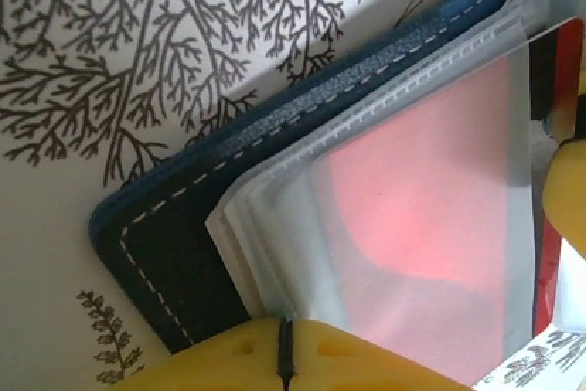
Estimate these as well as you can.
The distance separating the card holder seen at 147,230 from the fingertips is 1.5 in.
